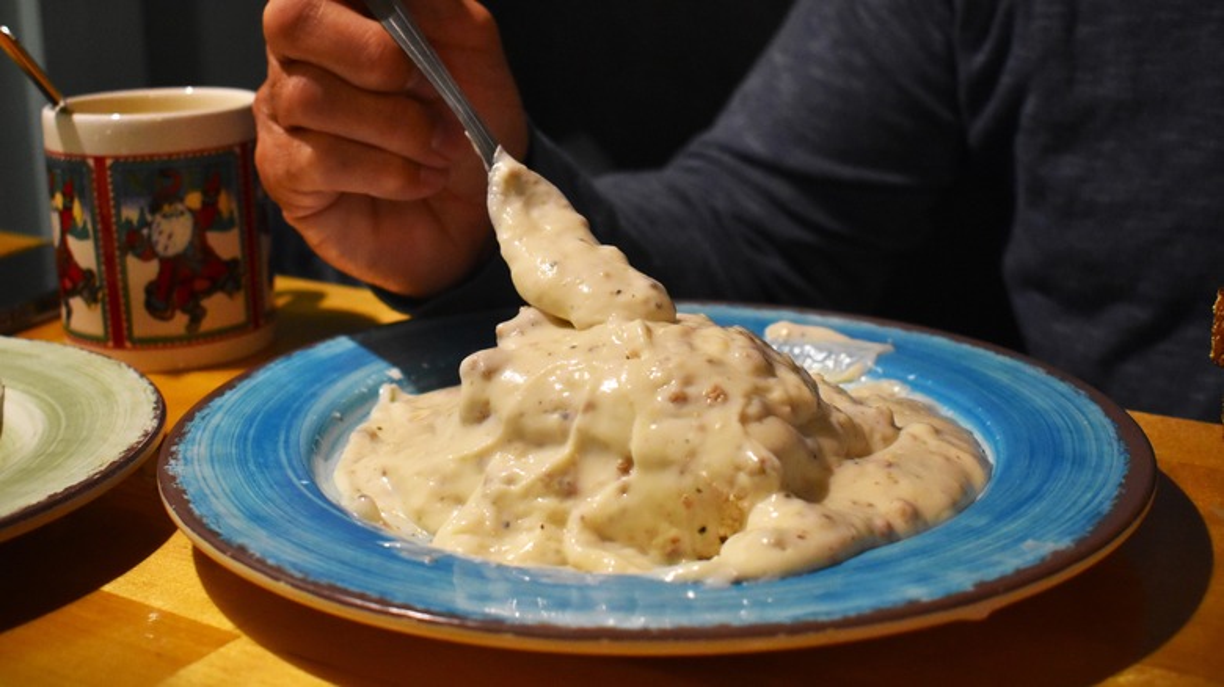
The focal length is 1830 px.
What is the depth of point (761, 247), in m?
0.885
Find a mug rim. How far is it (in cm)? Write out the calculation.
Pixel: (153, 94)
Opposite edges: (43, 107), (253, 98)
Span in pixels = √((253 - 43)² + (107 - 98)²) = 210 px
True span ≈ 8.1 cm
Distance = focal length · true span / span in pixels = 1830 · 8.1 / 210 = 70.6 cm
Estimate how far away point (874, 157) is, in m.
0.851
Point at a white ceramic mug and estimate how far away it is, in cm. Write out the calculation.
Pixel: (159, 225)
Opposite edges: (134, 90), (187, 366)
Span in pixels = √((187 - 134)² + (366 - 90)²) = 281 px
True span ≈ 10.2 cm
Distance = focal length · true span / span in pixels = 1830 · 10.2 / 281 = 66.4 cm
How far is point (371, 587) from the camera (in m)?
0.437
